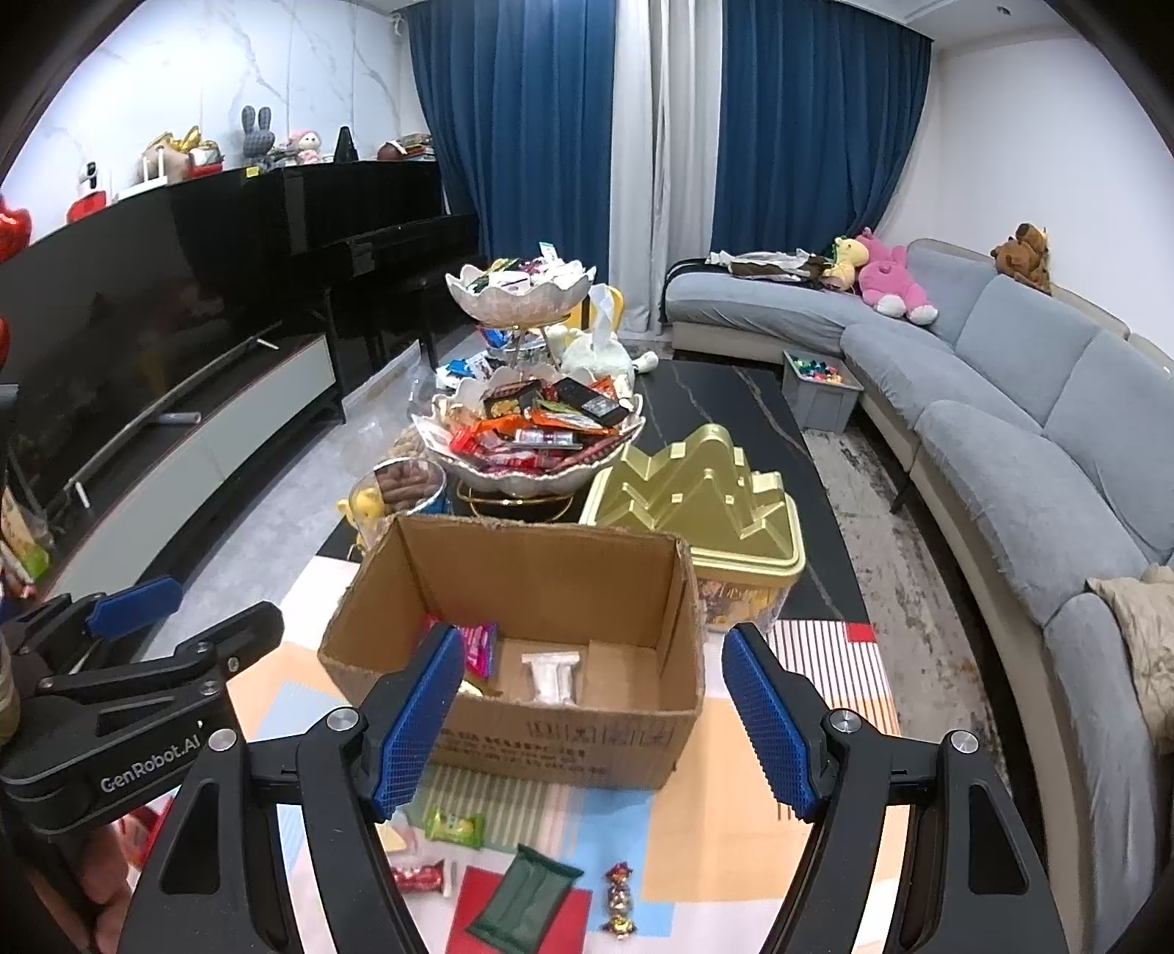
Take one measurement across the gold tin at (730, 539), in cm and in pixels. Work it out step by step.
Actual size ≈ 19.4 cm
Endpoints: (623, 451), (790, 589)
Size in pixels = √((790 - 623)² + (589 - 451)²) = 217 px
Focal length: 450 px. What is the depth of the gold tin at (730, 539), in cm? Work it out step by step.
Distance = focal length · actual size / size in pixels = 450 · 19.4 / 217 = 40.2 cm
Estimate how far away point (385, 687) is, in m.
0.085
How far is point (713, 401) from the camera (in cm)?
84.7
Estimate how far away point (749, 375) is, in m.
0.965
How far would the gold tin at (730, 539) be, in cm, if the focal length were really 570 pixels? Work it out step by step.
Distance = focal length · actual size / size in pixels = 570 · 19.4 / 217 = 51.0 cm
